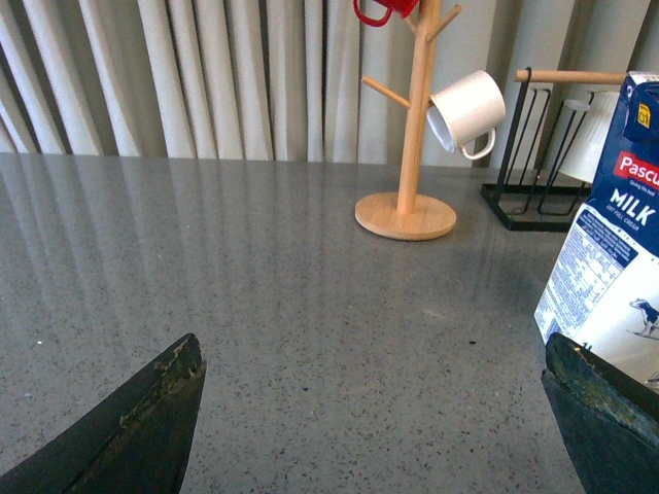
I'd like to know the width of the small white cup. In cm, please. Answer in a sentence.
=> The small white cup is roughly 8.4 cm across.
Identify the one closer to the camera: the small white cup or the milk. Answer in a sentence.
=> The nearer to the camera, of the small white cup and the milk, is the milk.
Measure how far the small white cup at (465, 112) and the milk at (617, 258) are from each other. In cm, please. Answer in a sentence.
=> Measured point to point, the small white cup and the milk are 23.9 cm apart.
